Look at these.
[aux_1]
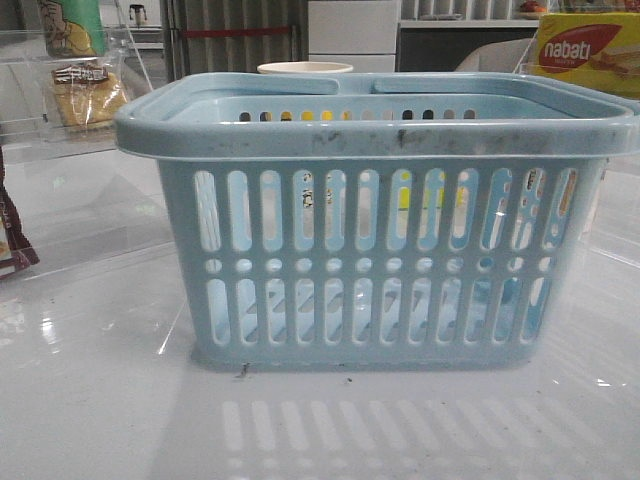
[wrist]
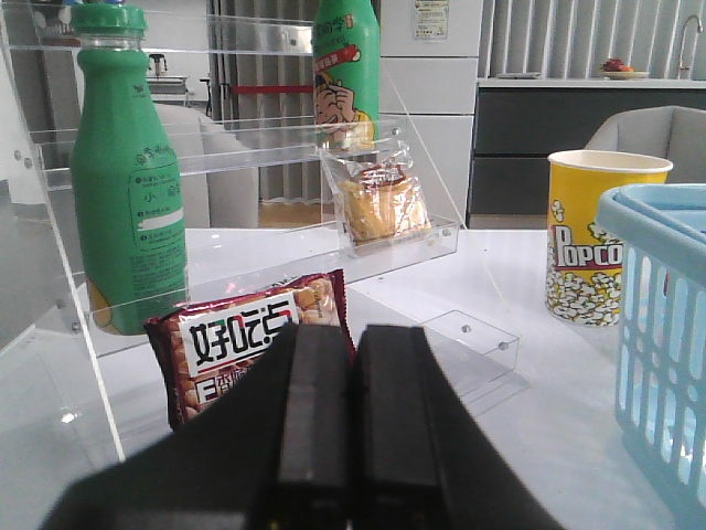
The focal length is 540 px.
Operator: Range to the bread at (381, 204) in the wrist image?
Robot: 492 mm.
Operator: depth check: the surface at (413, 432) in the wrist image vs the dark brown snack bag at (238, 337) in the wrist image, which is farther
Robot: The dark brown snack bag at (238, 337) in the wrist image.
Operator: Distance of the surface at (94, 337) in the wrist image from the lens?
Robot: 342 mm.
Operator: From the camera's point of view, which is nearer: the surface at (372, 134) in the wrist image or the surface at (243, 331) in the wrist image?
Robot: The surface at (243, 331) in the wrist image.
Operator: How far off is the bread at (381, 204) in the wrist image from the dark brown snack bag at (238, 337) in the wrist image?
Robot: 199 mm.
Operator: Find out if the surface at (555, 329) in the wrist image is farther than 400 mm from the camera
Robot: Yes.
